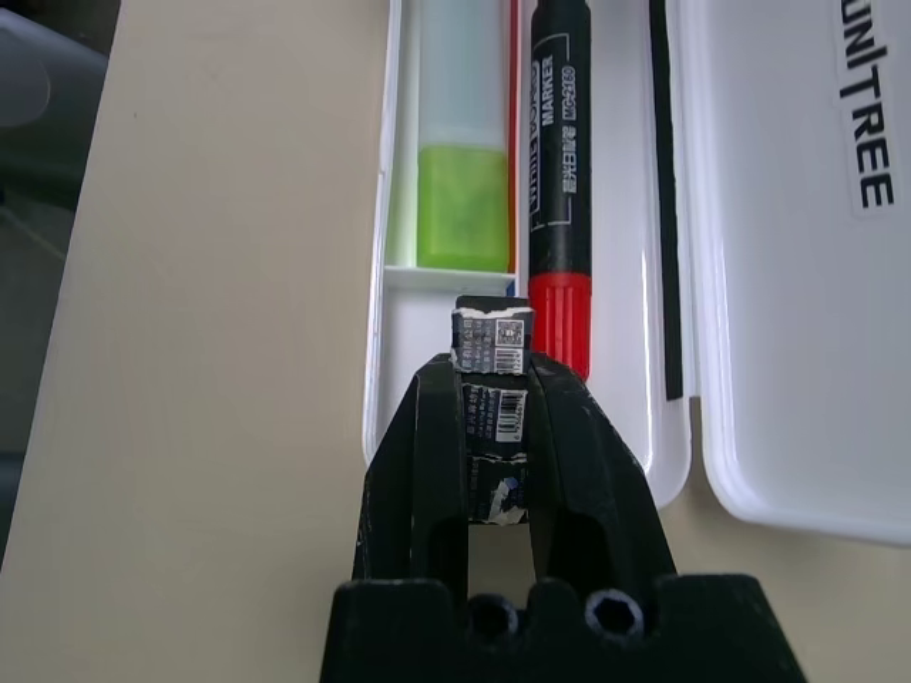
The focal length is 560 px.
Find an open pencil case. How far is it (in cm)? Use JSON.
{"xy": [669, 413], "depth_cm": 15.6}
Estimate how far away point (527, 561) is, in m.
0.153
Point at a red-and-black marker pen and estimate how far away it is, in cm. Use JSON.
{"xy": [558, 187], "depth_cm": 15.8}
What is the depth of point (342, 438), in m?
0.152
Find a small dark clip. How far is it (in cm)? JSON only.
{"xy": [491, 346], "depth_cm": 11.7}
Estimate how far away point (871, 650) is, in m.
0.155
